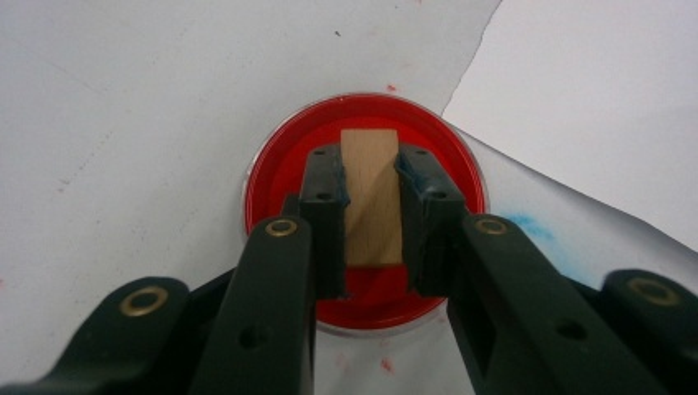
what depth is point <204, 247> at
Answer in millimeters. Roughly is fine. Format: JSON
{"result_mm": 126}
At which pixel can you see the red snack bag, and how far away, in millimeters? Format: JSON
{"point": null, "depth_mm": null}
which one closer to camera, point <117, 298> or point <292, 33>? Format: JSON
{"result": "point <117, 298>"}
